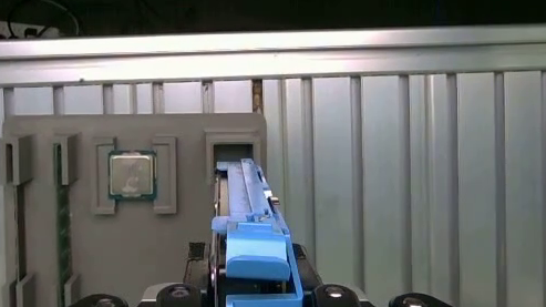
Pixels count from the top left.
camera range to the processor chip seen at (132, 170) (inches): 12.9
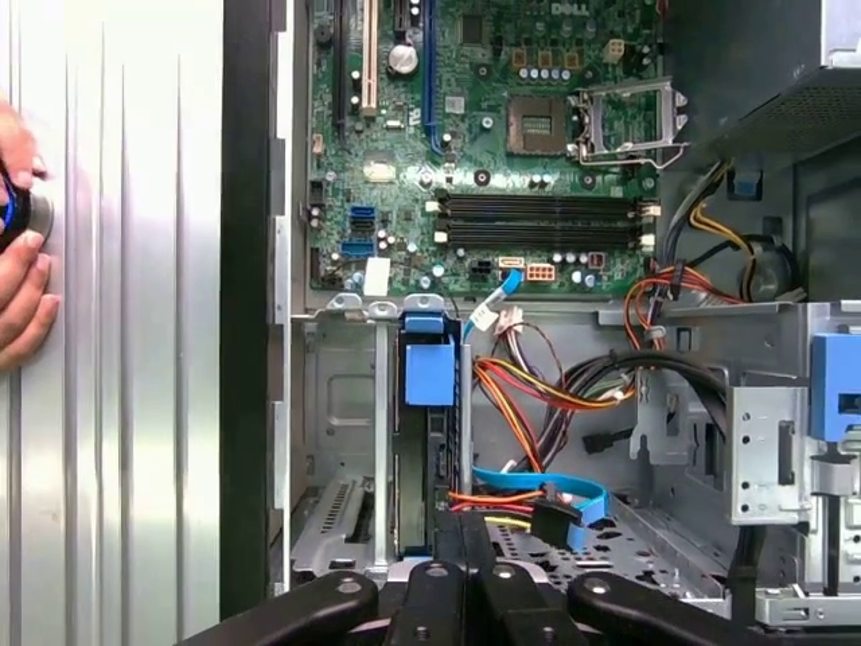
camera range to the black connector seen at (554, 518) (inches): 7.3
